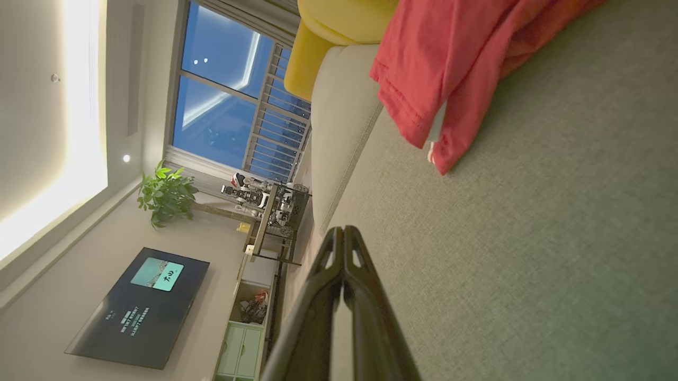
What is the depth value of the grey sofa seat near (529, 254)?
Approximately 0.14 m.
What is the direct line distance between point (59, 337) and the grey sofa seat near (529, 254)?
Approximately 3.13 m.
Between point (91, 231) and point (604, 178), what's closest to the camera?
Point (604, 178).
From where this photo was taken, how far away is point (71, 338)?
Approximately 1.96 m.
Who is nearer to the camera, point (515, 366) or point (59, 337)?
Point (515, 366).
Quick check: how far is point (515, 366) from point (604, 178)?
Approximately 0.10 m.
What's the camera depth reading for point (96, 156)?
Approximately 2.72 m.
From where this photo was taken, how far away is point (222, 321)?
Approximately 2.51 m.
